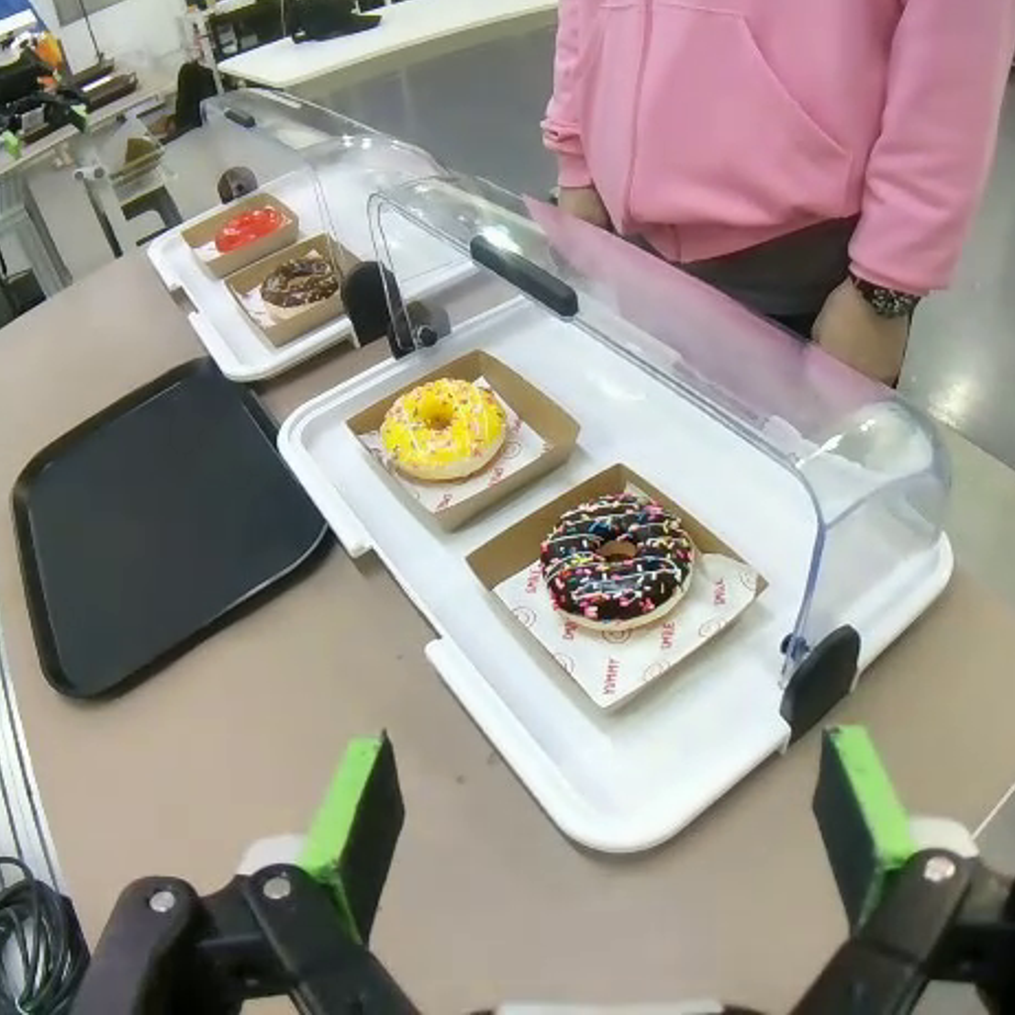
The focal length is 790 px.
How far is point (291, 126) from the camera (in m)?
0.67
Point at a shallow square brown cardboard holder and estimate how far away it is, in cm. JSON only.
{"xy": [523, 398], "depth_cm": 61.4}
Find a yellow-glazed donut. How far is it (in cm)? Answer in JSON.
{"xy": [447, 427], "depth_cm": 59.0}
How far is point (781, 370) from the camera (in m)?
0.36
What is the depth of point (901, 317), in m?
0.67
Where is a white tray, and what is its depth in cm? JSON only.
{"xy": [622, 778], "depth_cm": 41.8}
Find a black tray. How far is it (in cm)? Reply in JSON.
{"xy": [163, 519], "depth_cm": 60.1}
